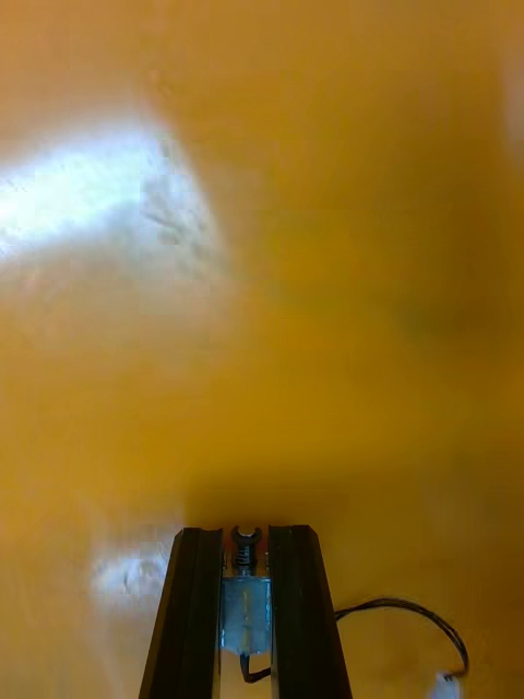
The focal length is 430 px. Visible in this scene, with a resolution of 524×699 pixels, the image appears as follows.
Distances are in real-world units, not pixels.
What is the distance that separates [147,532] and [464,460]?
0.079 m

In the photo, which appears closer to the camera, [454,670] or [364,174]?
[364,174]

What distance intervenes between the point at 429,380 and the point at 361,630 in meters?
0.071

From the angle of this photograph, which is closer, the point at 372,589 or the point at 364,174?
the point at 364,174

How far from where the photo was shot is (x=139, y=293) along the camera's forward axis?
93mm

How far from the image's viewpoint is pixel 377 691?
118mm

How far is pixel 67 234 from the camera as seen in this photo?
0.090 metres

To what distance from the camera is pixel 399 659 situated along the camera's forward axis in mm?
116

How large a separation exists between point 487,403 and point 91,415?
3.61 inches

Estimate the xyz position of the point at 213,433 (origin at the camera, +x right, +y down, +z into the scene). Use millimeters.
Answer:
(-9, 22, 100)

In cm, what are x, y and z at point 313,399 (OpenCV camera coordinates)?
(1.4, 1.4, 9.8)

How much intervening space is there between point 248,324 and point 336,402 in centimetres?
2.7

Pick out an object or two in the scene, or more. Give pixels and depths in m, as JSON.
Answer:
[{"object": "thin black lead", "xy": [404, 604], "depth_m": 0.111}]

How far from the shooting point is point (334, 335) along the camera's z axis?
9.4 centimetres

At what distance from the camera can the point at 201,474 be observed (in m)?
0.103

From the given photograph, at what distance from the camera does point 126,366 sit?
0.097 m

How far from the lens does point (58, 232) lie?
0.295 ft
